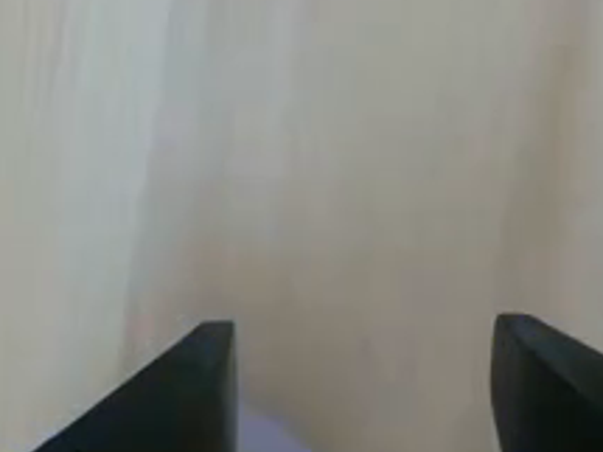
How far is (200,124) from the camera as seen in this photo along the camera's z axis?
0.236 meters

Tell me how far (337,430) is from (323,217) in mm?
55

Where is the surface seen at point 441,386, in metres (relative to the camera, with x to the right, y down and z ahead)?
(0.035, 0.041, 0.234)

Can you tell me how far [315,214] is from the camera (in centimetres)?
23.5

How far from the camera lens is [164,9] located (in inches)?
9.27

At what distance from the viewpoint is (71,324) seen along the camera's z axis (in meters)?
0.243

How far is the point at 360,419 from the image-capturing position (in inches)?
9.28

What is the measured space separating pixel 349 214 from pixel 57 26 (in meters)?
0.092

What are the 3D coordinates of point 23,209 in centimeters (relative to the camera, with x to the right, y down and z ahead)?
(-7.5, -0.5, 24.2)

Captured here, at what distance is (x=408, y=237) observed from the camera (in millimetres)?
233

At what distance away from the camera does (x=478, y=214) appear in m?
0.232

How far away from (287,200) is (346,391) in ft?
0.169

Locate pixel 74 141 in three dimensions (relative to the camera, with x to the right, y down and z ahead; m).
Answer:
(-0.061, -0.022, 0.240)

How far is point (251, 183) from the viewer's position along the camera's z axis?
0.775 ft

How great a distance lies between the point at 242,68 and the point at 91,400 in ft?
0.318

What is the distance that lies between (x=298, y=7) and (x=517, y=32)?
0.184ft

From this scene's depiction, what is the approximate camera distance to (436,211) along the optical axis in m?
0.233

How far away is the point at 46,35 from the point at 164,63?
0.033m
